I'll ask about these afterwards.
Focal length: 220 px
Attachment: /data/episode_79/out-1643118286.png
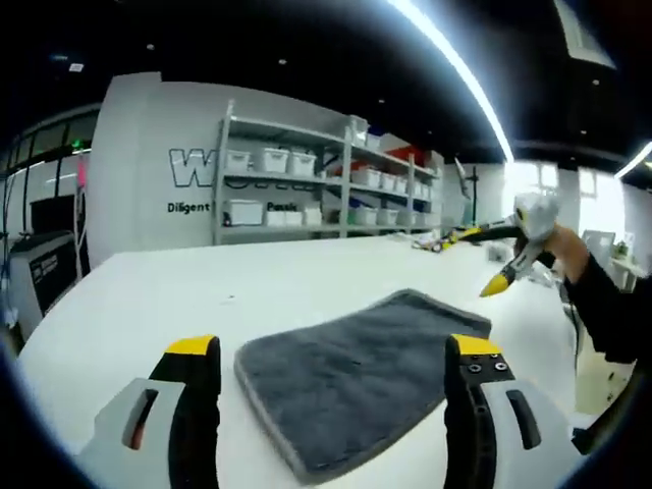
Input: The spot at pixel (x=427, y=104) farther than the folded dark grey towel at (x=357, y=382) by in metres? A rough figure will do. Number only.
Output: 2.49
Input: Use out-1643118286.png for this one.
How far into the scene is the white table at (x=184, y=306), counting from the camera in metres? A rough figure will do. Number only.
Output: 0.33
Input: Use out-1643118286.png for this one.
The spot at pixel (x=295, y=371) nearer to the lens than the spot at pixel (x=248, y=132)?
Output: yes
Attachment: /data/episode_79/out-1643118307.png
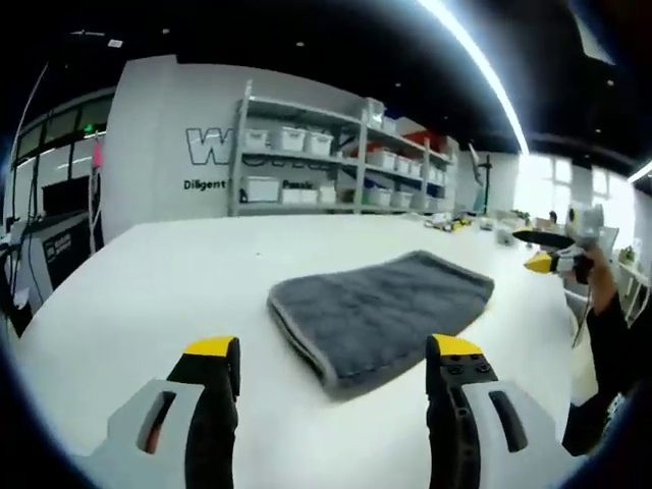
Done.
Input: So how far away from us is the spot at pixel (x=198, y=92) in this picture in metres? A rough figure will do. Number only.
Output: 1.85
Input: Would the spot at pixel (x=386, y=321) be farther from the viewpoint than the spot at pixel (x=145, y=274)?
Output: no
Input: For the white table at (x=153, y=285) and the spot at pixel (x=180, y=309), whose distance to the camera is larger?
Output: white table at (x=153, y=285)
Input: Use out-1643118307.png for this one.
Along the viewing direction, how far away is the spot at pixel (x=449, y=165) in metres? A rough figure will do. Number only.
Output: 3.84
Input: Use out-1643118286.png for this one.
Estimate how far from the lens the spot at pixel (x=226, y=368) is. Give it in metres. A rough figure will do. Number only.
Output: 0.21
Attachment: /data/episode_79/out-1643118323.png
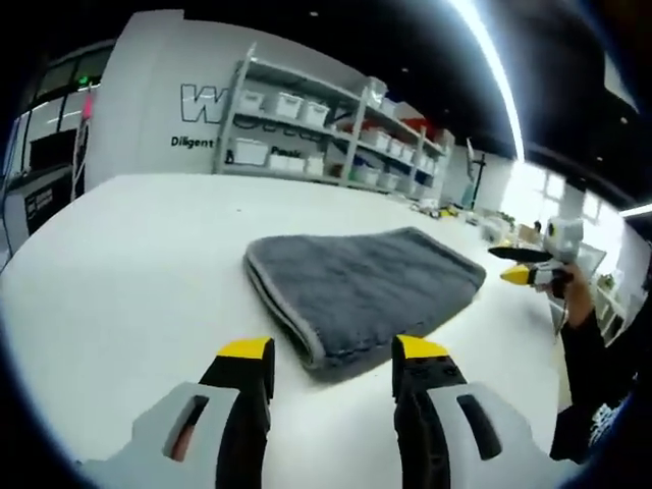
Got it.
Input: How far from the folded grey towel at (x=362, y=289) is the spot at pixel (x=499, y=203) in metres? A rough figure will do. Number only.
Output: 5.14
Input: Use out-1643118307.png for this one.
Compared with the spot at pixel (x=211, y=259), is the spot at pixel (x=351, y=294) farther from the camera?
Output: no
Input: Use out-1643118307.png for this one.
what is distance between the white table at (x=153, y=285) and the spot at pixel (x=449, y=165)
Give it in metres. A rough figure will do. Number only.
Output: 4.87
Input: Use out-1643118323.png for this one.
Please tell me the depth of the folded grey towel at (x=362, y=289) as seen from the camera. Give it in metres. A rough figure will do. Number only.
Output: 0.20
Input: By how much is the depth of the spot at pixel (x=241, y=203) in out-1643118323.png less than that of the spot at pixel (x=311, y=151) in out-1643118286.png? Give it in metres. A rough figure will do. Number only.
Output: 2.29
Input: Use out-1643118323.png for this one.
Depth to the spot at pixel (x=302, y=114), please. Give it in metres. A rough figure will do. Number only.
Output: 1.88
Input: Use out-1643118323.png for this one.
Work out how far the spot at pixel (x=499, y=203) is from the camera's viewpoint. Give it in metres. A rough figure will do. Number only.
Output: 3.62
